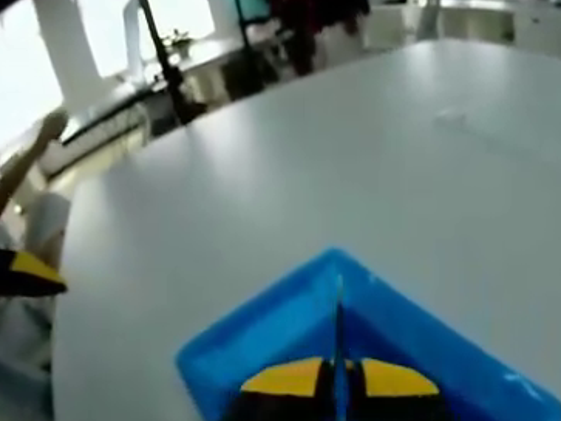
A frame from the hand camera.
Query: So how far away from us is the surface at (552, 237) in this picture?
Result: ~0.207 m.
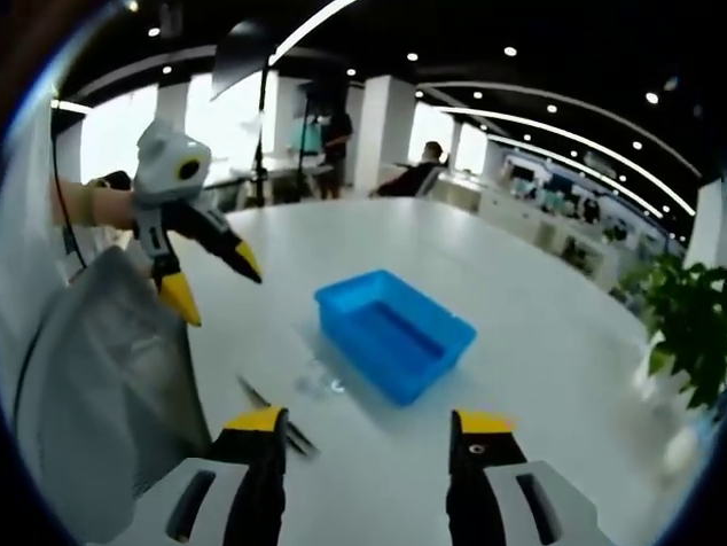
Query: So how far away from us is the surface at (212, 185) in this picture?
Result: ~0.650 m.
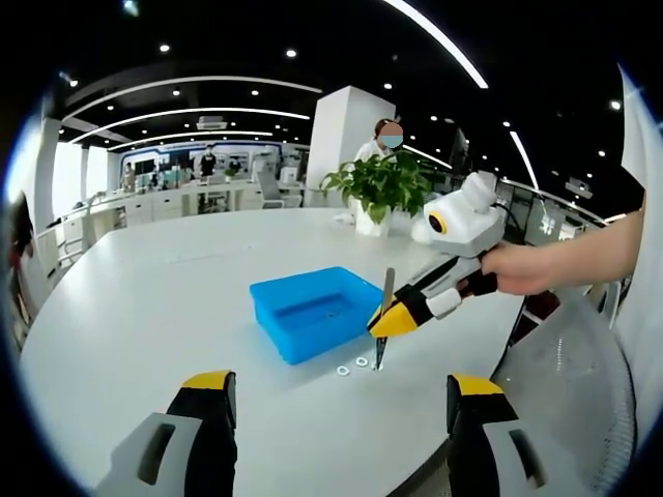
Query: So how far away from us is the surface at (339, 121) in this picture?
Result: ~2.658 m.
